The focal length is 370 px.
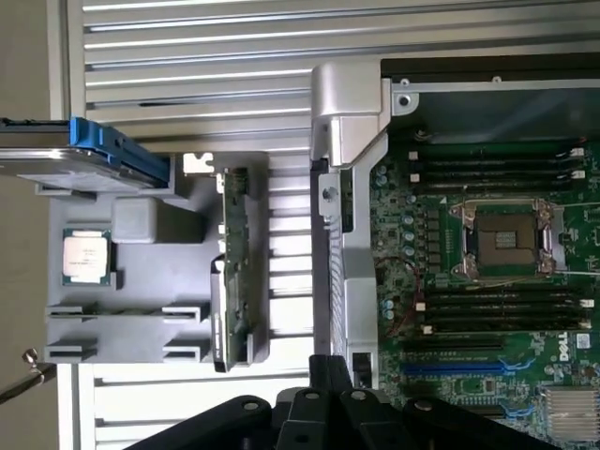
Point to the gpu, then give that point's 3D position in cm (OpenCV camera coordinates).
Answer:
[235,246], at (-5.1, 1.3, 29.8)

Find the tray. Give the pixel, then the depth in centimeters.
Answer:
(142, 282), 36.1 centimeters

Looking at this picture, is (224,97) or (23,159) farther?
(224,97)

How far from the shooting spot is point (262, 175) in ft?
1.192

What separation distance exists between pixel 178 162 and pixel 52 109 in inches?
6.31

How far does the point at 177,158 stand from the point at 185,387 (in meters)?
0.225

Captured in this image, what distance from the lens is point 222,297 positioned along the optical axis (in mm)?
282

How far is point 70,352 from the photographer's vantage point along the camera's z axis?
33.9 cm

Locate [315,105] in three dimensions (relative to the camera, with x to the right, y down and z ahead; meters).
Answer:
(0.009, -0.069, 0.206)

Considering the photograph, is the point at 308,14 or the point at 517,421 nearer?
the point at 517,421

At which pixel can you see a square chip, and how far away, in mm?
(87, 256), 349 mm

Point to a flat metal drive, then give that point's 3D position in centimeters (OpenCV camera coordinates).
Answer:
(47, 157), at (-15.4, -4.4, 22.3)

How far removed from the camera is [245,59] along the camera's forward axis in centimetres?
37.4

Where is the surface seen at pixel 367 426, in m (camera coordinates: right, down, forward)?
(0.016, 0.048, 0.089)

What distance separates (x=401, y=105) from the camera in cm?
20.0

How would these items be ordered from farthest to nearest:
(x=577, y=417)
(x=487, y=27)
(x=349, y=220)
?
(x=487, y=27), (x=577, y=417), (x=349, y=220)

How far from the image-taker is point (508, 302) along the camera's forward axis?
33.7 centimetres

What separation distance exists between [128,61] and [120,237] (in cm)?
24.6

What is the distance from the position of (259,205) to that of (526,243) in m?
0.253

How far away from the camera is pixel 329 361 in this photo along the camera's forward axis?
140mm

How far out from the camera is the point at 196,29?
0.376 metres
